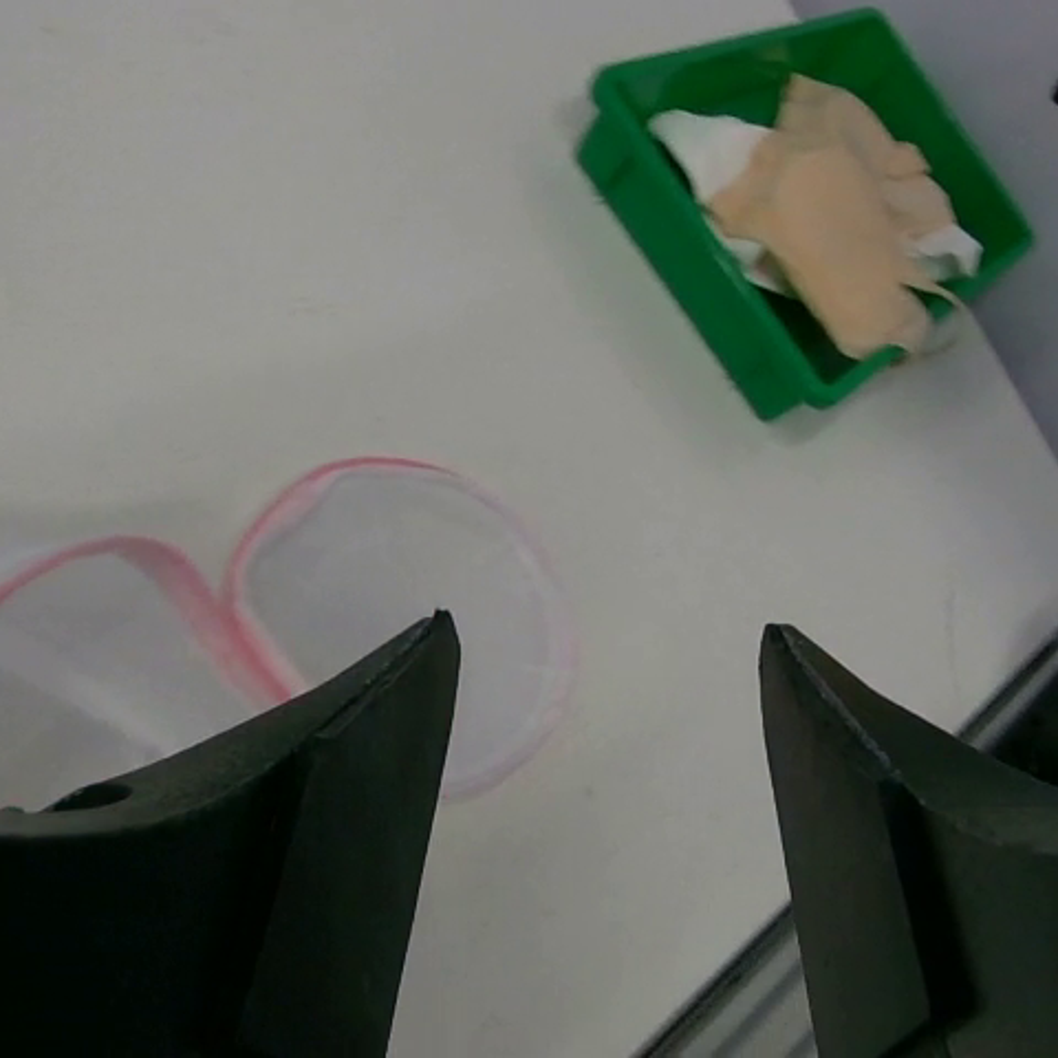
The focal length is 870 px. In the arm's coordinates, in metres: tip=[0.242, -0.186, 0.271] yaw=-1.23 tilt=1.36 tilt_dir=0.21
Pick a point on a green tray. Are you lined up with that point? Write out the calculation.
Green tray: pixel (763, 336)
Spot straight below the gripper: (298, 804)
Error right in the picture ≈ 0.209 m
Error up in the picture ≈ 0.282 m
Picture right, in the arm's axes = (cos(yaw), sin(yaw)) = (cos(-1.23), sin(-1.23)) = (0.334, -0.942)
Picture up, in the arm's axes = (-sin(yaw), cos(yaw)) = (0.942, 0.334)
Move = error right * picture right + error up * picture up = 0.209 * (0.334, -0.942) + 0.282 * (0.942, 0.334) = (0.335, -0.103) m
New position = tip + move = (0.242, -0.186) + (0.335, -0.103) = (0.577, -0.289) m
Length of the move = sqrt(0.335^2 + (-0.103)^2) = 0.350 m
Lined up (within 0.02 m)? 0.350 >= 0.02, so no
